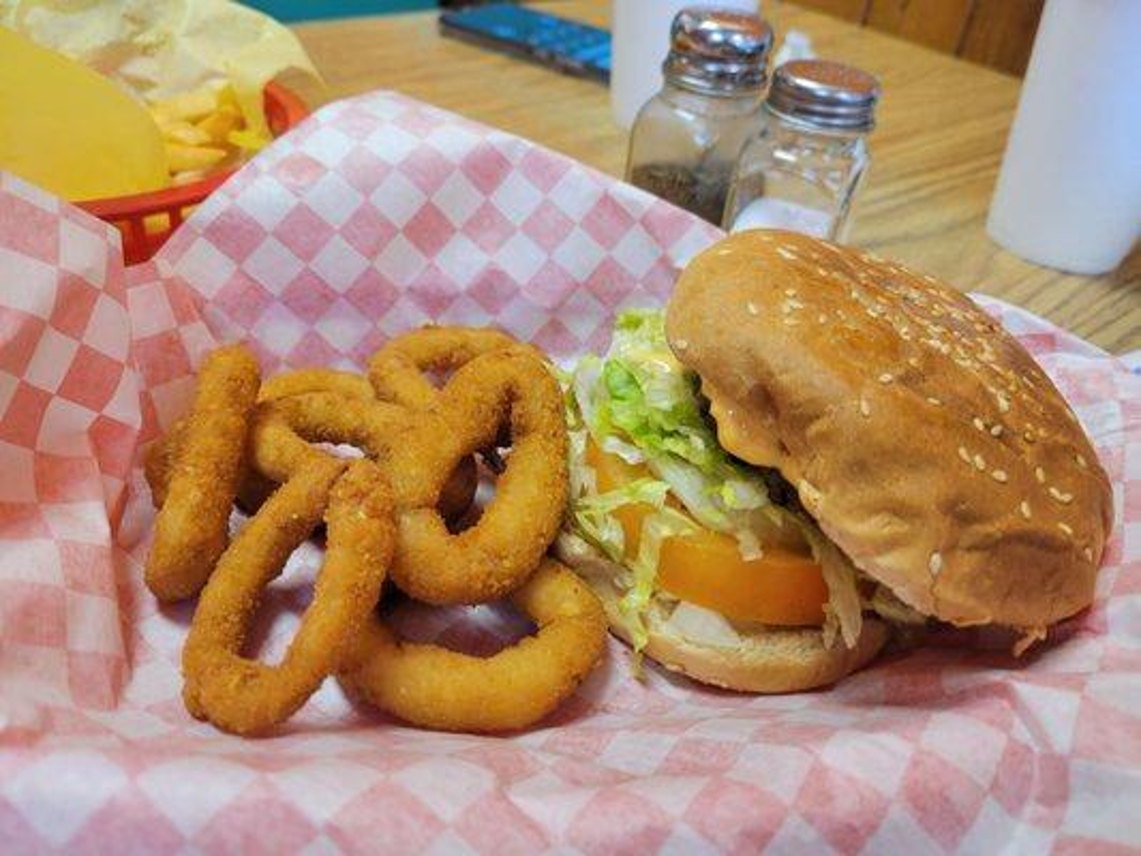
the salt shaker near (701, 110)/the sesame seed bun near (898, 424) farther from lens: The salt shaker
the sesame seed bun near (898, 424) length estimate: 0.131 m
